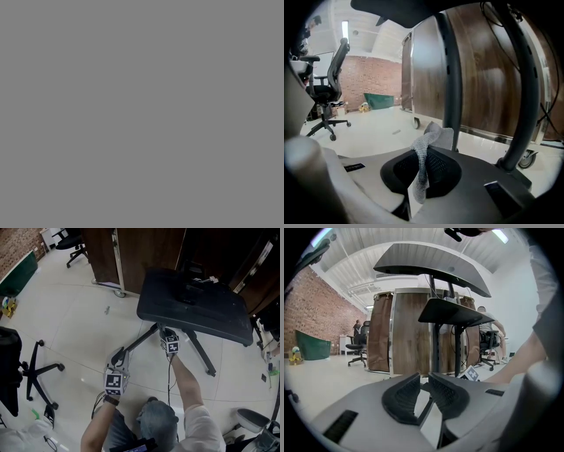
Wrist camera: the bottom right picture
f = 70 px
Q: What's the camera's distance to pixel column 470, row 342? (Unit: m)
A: 0.669 meters
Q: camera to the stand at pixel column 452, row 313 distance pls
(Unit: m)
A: 0.288 meters
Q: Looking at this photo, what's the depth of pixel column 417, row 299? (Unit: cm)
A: 65.6 centimeters
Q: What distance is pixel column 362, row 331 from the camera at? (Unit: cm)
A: 158.6 centimeters
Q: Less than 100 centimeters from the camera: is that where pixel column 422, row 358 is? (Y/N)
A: Y
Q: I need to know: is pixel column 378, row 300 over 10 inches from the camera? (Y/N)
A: Y
